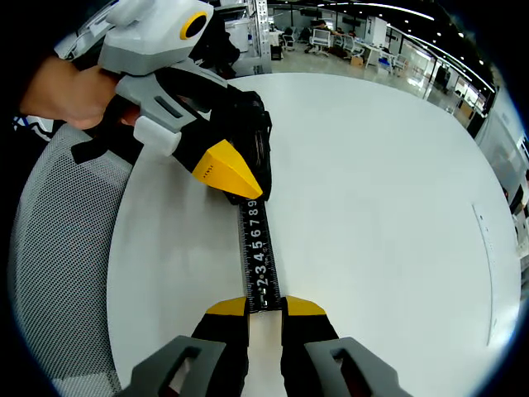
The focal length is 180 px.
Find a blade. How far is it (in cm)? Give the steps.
Pixel: (254, 249)
Endpoints: (244, 257), (273, 254)
Size in the image = √((273 - 244)² + (257 - 254)²) = 29 px
Actual size ≈ 2.1 cm
Distance from the camera = focal length · actual size / size in the image = 180 · 2.1 / 29 = 13.0 cm
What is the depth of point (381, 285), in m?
0.122
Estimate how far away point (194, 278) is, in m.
0.140
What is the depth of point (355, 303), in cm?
11.9
